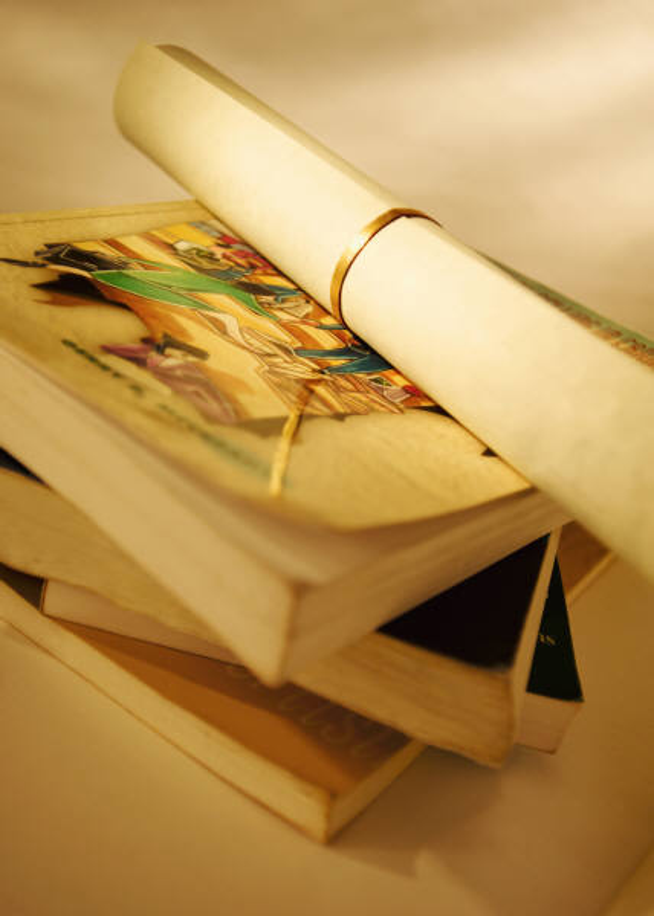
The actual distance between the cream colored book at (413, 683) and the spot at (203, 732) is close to 7.6 cm.
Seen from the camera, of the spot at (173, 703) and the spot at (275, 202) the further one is the spot at (275, 202).
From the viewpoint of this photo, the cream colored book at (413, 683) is 43.8 cm away.
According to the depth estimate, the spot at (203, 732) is 45.5 cm from the camera.
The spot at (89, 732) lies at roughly 46.3 cm from the camera.
